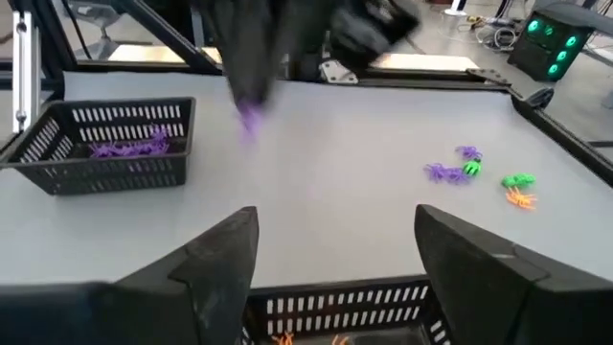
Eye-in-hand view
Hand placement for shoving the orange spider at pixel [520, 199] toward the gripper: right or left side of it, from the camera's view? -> right
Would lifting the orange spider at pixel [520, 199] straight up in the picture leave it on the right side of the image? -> yes
